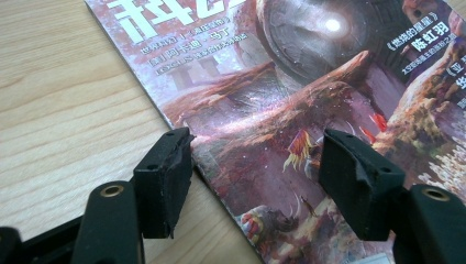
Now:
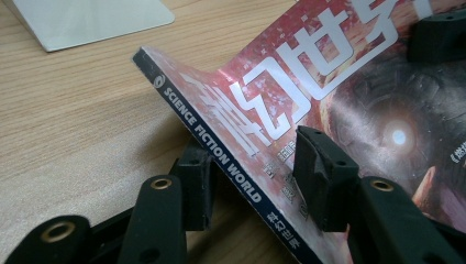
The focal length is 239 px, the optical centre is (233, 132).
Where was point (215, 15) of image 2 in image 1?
out of view
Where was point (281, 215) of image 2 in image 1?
moved
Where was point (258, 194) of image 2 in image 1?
moved
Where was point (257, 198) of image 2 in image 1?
moved
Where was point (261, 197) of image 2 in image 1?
moved
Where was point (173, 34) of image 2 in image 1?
out of view
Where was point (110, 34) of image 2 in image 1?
out of view
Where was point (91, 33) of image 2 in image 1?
out of view
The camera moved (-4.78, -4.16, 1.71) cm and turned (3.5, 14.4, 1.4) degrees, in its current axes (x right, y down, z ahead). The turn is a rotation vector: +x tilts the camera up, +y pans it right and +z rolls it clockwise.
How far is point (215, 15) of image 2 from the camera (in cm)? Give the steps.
Match in image 1: out of view, so can't triangulate
Estimated depth ≈ 18.8 cm
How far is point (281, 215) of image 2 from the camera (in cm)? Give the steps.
Match in image 1: it moved, so can't triangulate
Estimated depth ≈ 6.7 cm
